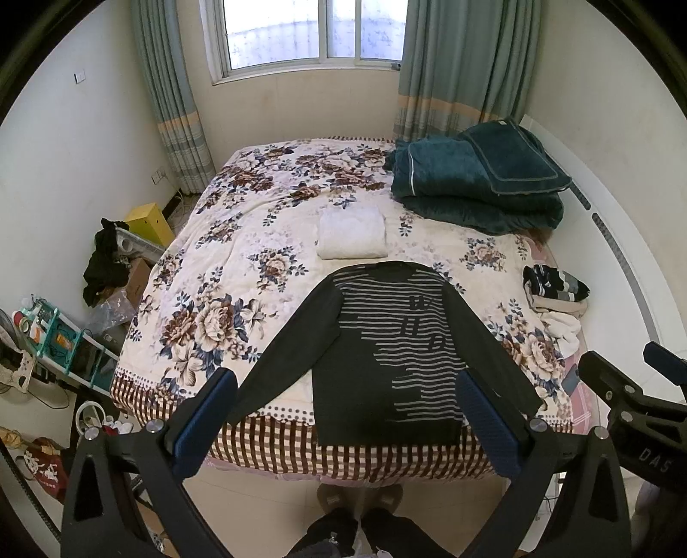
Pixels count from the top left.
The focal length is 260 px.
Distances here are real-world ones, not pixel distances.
How distant is the spot at pixel [409, 488] from the spot at pixel [239, 238]? Answer: 1298 mm
the spot at pixel [502, 230] further than 500 mm from cam Answer: Yes
I want to know how far the spot at pixel [213, 208] is from the spot at pixel [502, 230]. Answer: 1361 mm
Compute the depth of the spot at pixel [474, 87] in camera coordinates. Answer: 1149 mm
So how far away from us is the spot at pixel [213, 208] in this picture? Answer: 1134 mm
How far into the scene is the spot at pixel [440, 73], counting from the camera? Answer: 1142 mm
